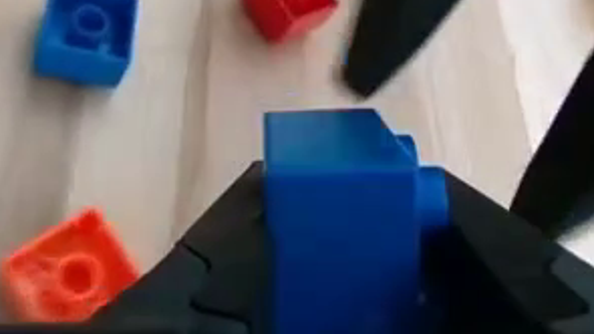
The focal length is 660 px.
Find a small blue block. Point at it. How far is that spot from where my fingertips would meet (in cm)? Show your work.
Where the fingertips would meet: pixel (351, 187), depth ≈ 10.9 cm
Small blue block: pixel (85, 41), depth ≈ 23.1 cm
Forward = object depth − fingertip depth = 23.1 − 10.9 = 12.2 cm
Right of the fingertips ≈ -8.2 cm
Down from the fingertips ≈ -3.1 cm
Straight-line distance = √(forward² + right² + down²) = √(12.2² + (-8.2)² + (-3.1)²) = 15.0 cm
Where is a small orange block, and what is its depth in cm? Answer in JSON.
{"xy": [71, 270], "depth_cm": 19.0}
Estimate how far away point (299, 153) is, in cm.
8.6
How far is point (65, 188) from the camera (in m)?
0.22
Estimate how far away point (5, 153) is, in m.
0.22
